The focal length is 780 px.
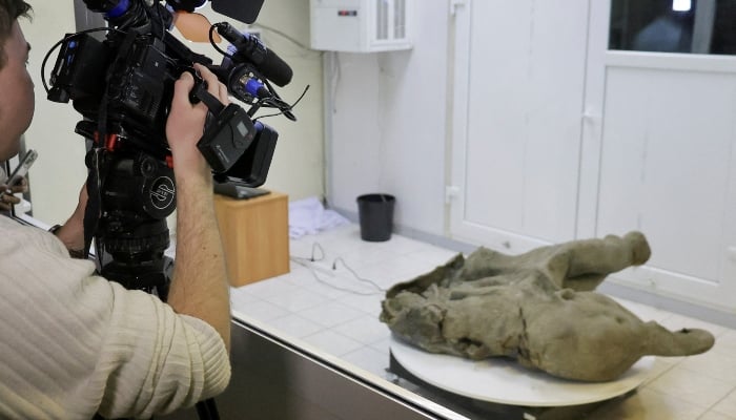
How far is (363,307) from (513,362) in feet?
3.44

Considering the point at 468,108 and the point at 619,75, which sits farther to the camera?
the point at 468,108

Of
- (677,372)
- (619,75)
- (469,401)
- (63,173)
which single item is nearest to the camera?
(63,173)

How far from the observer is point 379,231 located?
4164mm

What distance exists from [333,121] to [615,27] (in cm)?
183

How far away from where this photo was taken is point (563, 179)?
3.48m

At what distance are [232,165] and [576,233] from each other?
2.72 metres

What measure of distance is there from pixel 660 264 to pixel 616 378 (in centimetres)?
113

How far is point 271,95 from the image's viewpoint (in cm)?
107

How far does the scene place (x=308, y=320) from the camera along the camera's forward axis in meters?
3.11

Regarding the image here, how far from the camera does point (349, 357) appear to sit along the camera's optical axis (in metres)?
2.75

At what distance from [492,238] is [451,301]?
1.55 metres

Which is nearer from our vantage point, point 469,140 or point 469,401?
point 469,401

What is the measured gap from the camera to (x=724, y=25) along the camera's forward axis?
113 inches

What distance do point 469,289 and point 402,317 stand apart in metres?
0.23

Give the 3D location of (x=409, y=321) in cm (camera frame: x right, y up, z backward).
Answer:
(13, -34, -236)

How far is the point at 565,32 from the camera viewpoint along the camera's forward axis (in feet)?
10.9

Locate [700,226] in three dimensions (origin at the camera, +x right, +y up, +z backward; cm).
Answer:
(131, -6, -305)

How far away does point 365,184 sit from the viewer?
4.48 m

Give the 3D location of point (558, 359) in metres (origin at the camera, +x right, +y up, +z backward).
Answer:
(0.52, -0.41, -2.11)

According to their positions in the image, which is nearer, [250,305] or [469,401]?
[469,401]

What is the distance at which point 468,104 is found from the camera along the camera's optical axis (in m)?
3.83

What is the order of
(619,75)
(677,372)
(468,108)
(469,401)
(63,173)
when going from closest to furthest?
(63,173)
(469,401)
(677,372)
(619,75)
(468,108)
